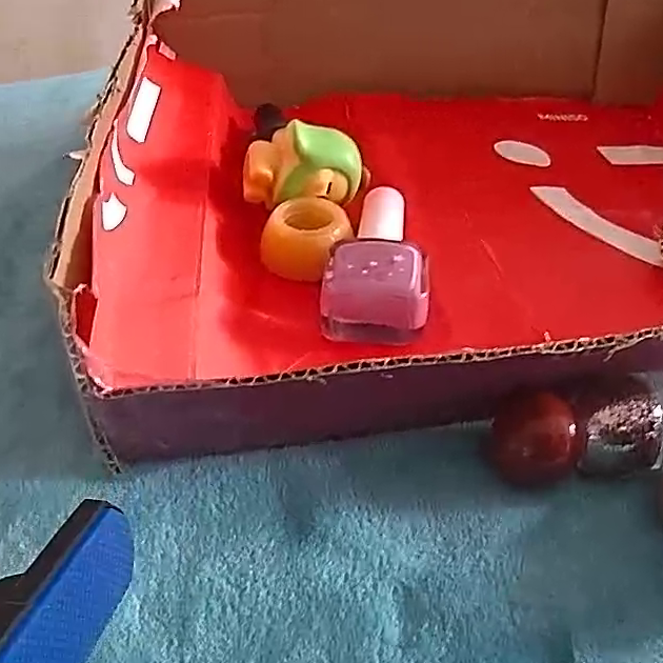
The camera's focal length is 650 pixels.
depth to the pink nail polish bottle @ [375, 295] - 208 millimetres
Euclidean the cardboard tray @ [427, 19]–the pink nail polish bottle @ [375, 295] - 227 millimetres
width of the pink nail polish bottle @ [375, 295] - 33 millimetres
